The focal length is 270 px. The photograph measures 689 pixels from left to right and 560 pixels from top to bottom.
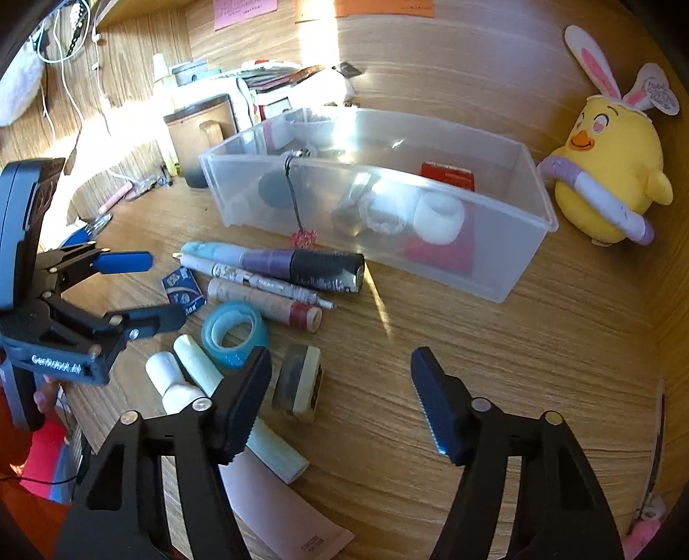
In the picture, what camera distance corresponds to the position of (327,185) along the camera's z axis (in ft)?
0.51

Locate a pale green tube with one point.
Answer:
[275, 452]

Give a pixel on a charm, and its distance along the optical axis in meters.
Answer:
[304,237], 0.189 meters

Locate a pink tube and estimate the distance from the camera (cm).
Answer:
(276, 508), 8.3 cm

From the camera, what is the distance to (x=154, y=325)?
0.13 metres

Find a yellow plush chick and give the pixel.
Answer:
(612, 172)

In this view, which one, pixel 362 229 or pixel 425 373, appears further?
pixel 362 229

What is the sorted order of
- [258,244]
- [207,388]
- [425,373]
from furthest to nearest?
[258,244]
[207,388]
[425,373]

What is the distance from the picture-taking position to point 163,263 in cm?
21.2

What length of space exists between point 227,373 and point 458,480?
13.9 cm

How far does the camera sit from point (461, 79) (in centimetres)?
24.9

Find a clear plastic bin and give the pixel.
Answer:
[495, 250]

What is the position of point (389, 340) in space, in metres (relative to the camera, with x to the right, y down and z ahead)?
(0.029, 0.032, 0.151)

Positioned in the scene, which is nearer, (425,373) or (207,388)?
(425,373)

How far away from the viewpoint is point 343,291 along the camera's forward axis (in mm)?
163

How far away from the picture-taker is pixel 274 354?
0.15 m

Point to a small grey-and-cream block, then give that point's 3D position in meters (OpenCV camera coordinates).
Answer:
(299, 384), at (-0.018, 0.044, 0.113)

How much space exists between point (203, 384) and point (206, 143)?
269mm

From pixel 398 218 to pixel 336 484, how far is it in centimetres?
14.8

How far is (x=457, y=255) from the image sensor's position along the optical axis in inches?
5.95

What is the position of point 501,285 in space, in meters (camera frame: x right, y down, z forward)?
(0.105, 0.000, 0.149)

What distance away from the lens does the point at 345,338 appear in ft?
0.51

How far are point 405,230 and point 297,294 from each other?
0.08m
